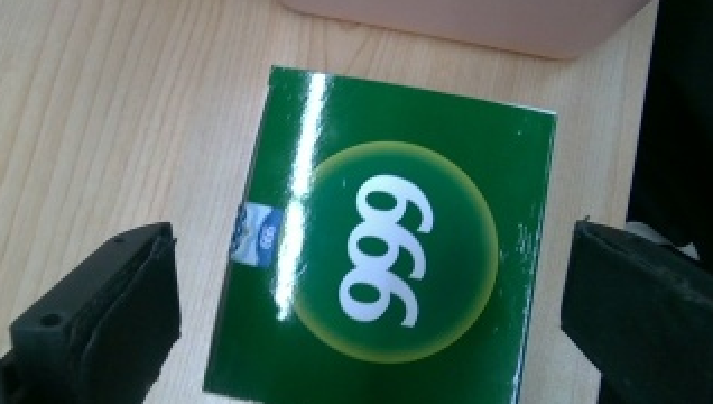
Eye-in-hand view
**depth from camera for the small blue label located at 256,230
Answer in millimetres. Just the number.**
121

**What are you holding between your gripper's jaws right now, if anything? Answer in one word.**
Nothing

**Depth estimate for pixel 79,133, please. Answer in millimetres. Just the number.**
203

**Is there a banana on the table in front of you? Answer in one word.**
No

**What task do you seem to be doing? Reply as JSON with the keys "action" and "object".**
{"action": "reaching to grasp", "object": "green box"}

